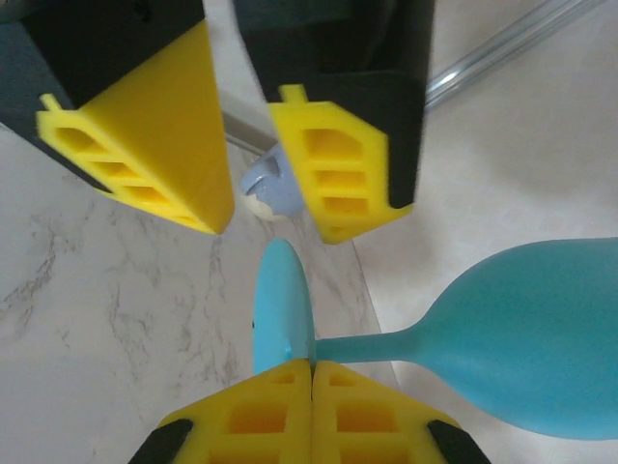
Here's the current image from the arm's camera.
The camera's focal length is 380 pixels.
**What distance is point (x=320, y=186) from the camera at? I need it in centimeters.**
8.1 centimeters

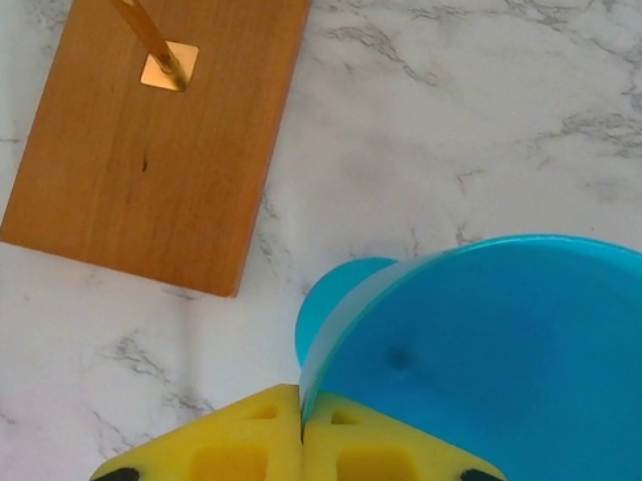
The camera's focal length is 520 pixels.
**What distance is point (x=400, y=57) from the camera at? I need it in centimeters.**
27.5 centimeters

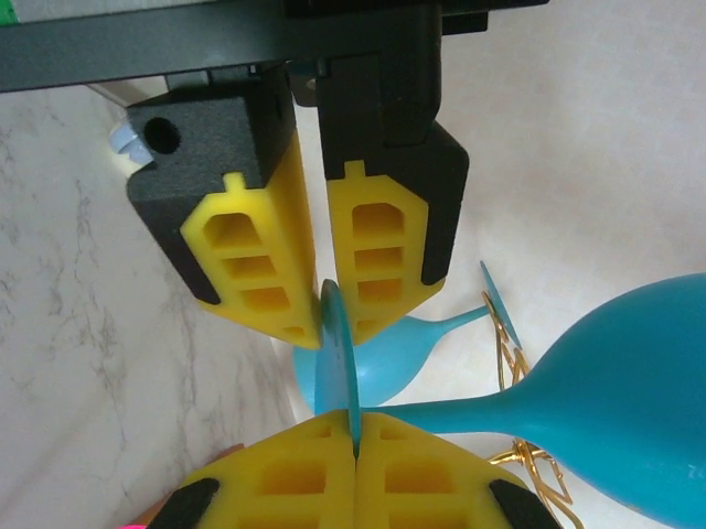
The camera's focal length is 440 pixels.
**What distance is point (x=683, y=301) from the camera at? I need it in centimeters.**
11.7 centimeters

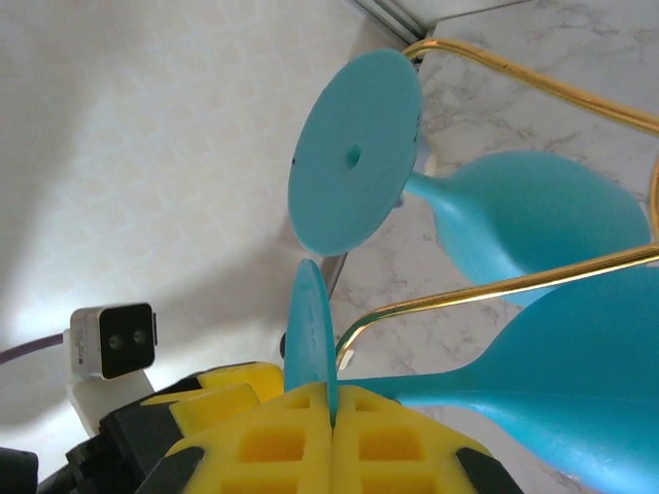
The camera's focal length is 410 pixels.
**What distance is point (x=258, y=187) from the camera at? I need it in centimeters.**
64.5 centimeters

